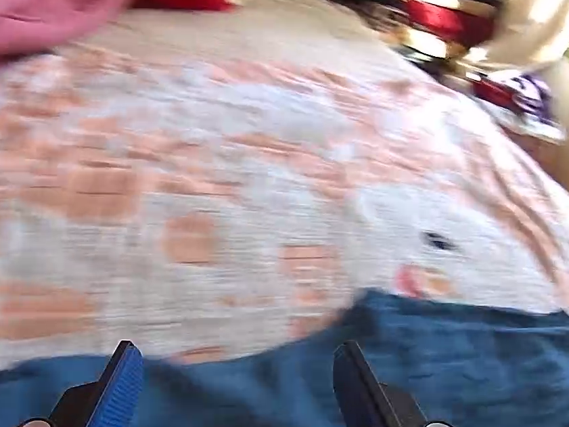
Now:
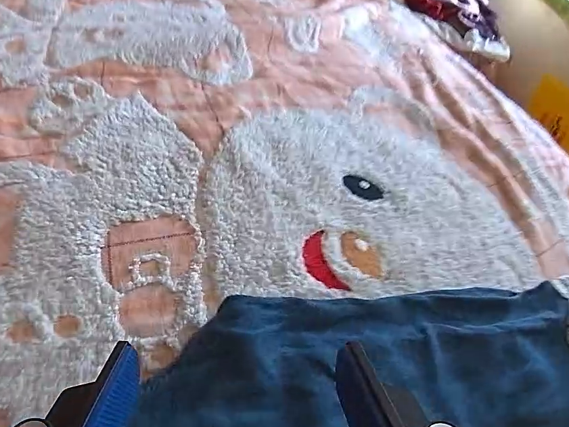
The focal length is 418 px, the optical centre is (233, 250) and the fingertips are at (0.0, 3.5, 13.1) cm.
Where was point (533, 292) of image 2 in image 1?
[550, 315]
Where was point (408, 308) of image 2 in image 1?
[438, 316]
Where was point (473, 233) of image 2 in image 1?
[513, 276]
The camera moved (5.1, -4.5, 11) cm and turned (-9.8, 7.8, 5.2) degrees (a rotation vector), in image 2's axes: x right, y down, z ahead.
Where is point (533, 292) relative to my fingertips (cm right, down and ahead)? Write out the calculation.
In image 1: (550, 315)
Lens distortion: too large to triangulate
Estimated depth ≈ 22.1 cm
Right of the camera ≈ 19.6 cm
Down from the camera ≈ 2.8 cm
From the fingertips = (right, down, depth) - fingertips = (19.6, 2.8, 22.1) - (0.0, 3.5, 13.1) = (19.6, -0.7, 9.0) cm
Between the fingers? no
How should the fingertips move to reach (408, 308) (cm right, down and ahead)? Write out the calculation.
In image 1: (438, 316)
Lens distortion: large, but it mostly cancels out here
Corrected for the turn = (438, 316) rotated by (9.8, -7.8, -5.2) degrees = (372, 227)
Shift in y = 227 - 308 = -81 px
Pixels from centre = 227 - 250 = -23 px
Depth = (focal length * move down - pixels from centre * move ahead) / shift = (418 * (-4.5) - (-23) * 11) / (-81) = (-1881 - (-253)) / (-81) = -1628 / (-81) = 20.1 cm
Right of the camera ≈ 9.0 cm
Down from the camera ≈ 3.0 cm
From the fingertips = (right, down, depth) - fingertips = (9.0, 3.0, 20.1) - (0.0, 3.5, 13.1) = (9.0, -0.5, 7.0) cm
Between the fingers? no
